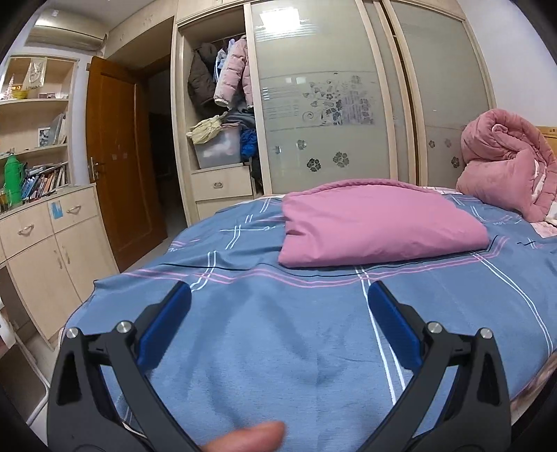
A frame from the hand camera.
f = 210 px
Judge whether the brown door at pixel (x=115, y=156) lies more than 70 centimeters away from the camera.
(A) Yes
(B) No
A

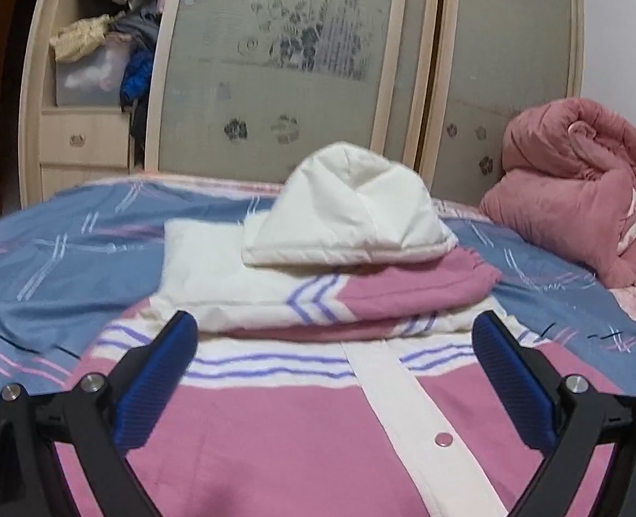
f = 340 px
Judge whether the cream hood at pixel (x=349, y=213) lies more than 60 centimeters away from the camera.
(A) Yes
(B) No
B

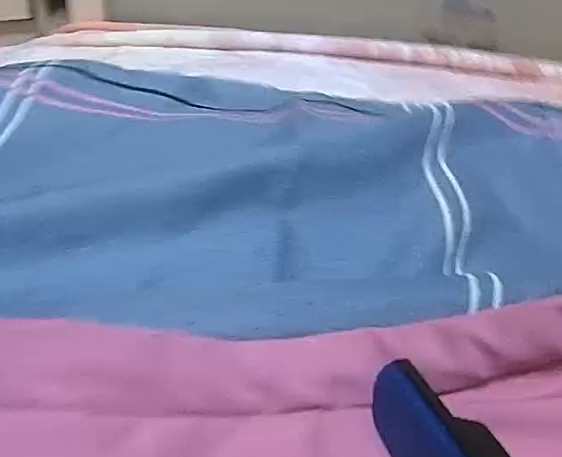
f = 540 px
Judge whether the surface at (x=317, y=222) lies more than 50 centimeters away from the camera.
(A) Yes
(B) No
B

